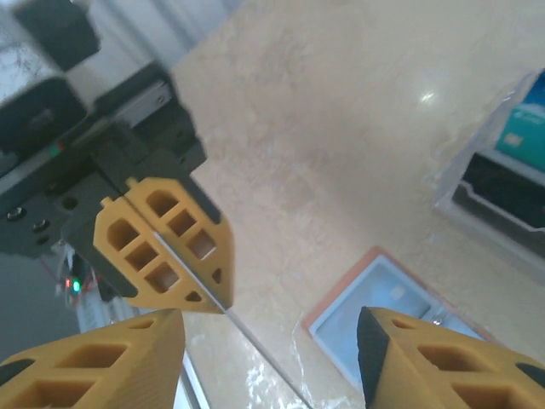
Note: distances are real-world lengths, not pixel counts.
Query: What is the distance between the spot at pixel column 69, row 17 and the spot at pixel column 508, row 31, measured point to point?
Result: 43.8 cm
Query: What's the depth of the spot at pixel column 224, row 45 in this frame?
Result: 59.5 cm
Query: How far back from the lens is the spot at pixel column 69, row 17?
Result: 8.3 cm
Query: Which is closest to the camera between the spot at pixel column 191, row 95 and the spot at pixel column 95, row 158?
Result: The spot at pixel column 95, row 158
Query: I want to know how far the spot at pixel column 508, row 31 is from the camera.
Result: 36.1 cm
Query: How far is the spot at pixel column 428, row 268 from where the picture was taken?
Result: 29.2 cm
